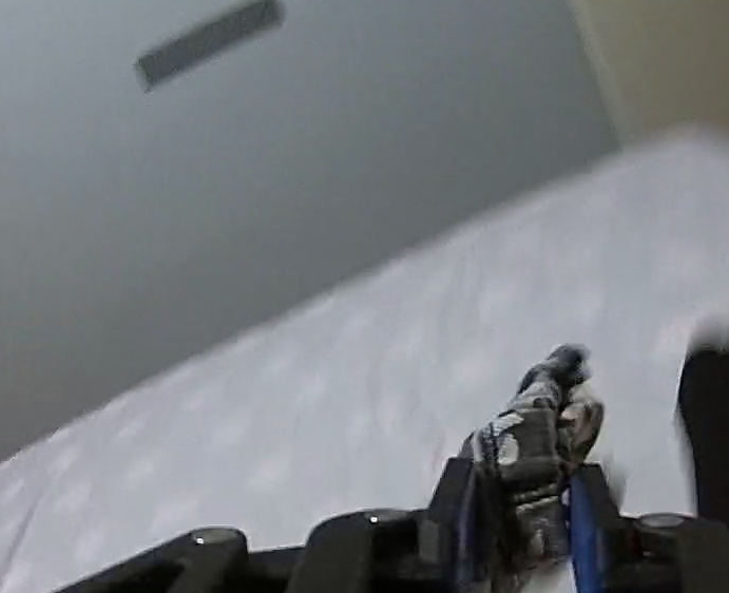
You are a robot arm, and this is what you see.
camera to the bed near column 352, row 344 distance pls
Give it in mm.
That's 1234 millimetres.
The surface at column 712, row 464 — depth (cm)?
Estimated at 51.2 centimetres.
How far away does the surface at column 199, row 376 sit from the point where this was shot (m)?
It's about 1.411 metres away.
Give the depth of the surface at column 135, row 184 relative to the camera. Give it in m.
It's roughly 2.135 metres from the lens.
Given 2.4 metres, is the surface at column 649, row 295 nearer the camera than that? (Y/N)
Y
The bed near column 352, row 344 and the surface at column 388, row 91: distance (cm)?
I get 106.2 centimetres.
